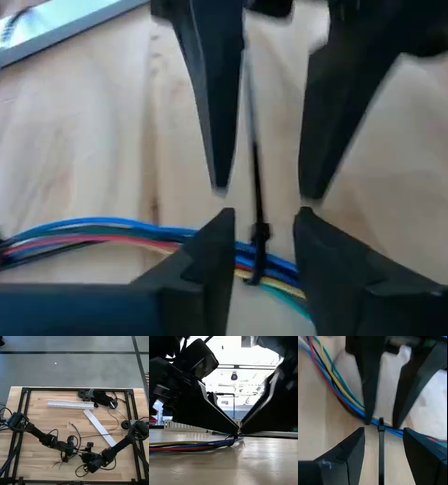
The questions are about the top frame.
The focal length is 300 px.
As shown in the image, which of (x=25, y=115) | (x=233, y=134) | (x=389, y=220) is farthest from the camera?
(x=25, y=115)

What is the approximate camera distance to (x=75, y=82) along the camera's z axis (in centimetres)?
21.0

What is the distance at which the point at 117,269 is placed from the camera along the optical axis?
0.125m

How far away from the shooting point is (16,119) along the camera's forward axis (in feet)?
0.622

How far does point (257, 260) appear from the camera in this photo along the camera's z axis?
0.392 feet

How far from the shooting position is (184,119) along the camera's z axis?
0.180 meters

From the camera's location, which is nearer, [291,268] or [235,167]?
[291,268]

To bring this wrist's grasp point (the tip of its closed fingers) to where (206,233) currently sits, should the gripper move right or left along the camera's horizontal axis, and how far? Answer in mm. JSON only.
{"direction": "left", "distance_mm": 19}

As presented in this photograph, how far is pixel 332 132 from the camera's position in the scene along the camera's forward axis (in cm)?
10.3

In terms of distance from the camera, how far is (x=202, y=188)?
148mm

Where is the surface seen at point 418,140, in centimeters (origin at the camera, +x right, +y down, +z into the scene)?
(10.5, -1.5, 15.8)

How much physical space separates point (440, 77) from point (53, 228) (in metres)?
0.240

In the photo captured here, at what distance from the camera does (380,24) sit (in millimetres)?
96

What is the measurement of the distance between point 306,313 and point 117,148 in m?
0.125

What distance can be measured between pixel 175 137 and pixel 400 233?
121mm

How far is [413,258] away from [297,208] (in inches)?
2.00

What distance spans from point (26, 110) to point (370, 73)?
19.8cm

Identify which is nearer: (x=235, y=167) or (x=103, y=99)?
(x=235, y=167)

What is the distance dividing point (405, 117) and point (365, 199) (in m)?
0.066

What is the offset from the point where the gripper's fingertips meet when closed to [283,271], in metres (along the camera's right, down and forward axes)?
(0.009, 0.020, 0.008)

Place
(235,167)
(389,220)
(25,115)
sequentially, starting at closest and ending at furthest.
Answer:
1. (389,220)
2. (235,167)
3. (25,115)

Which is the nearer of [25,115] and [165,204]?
[165,204]

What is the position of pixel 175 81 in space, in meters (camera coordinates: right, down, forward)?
(-0.033, -0.058, 0.204)

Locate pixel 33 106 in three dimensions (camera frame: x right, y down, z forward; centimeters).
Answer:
(-12.2, -4.0, 19.7)

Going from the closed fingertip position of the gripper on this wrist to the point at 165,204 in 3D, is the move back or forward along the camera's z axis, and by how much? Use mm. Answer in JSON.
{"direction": "forward", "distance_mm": 35}

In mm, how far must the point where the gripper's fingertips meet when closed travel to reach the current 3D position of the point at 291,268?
25

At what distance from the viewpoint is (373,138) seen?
0.161 m
